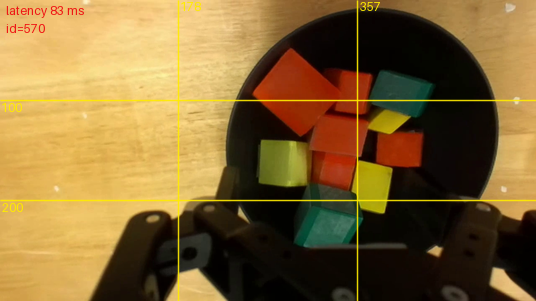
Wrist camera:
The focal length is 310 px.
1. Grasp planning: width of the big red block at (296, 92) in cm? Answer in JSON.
{"estimate_cm": 4.6}
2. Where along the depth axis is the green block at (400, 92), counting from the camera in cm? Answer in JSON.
{"estimate_cm": 20.7}
